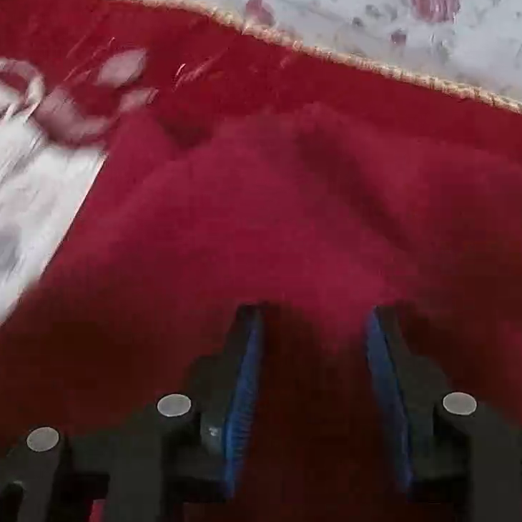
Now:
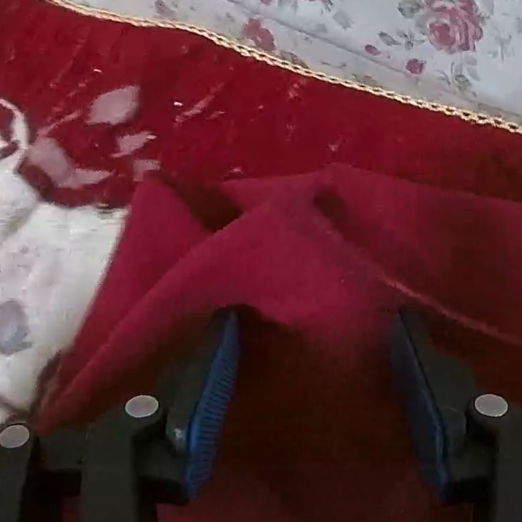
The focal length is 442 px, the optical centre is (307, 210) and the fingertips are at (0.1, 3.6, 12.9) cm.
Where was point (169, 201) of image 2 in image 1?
[154, 134]
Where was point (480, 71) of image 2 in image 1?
[458, 42]
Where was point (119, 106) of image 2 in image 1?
[127, 68]
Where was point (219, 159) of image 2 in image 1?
[211, 115]
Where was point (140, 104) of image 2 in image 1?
[146, 67]
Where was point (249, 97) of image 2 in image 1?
[245, 64]
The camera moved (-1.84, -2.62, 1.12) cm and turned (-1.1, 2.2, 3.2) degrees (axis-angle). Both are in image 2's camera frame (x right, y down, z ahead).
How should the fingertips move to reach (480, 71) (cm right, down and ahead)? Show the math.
Same point in image 1: (458, 42)
Lens distortion: noticeable, but triangulation still works here
Without the rotation = (458, 42) rotated by (1.1, -2.2, -3.2) degrees = (431, 27)
Parallax in x = 431 - 480 = -49 px
Pixels from centre = 431 - 307 = 124 px
Depth = (focal length · move right - pixels from centre · move ahead) / parallax = (442 · (-1.84) - 124 · 1.12) / (-49) = (-813.28 - 138.88) / (-49) = -952.16 / (-49) = 19.4 cm
Right of the camera ≈ 8.3 cm
Down from the camera ≈ -6.7 cm
From the fingertips = (right, down, depth) - fingertips = (8.3, -6.7, 19.4) - (0.1, 3.6, 12.9) = (8.2, -10.3, 6.5) cm
Would the fingertips close on that exact spot? no
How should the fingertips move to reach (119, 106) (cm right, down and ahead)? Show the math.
Same point in image 1: (127, 68)
Lens distortion: too large to triangulate
Estimated depth ≈ 21.8 cm
Right of the camera ≈ -10.1 cm
Down from the camera ≈ -5.6 cm
From the fingertips = (right, down, depth) - fingertips = (-10.1, -5.6, 21.8) - (0.1, 3.6, 12.9) = (-10.2, -9.2, 8.9) cm
Would the fingertips close on that exact spot? no
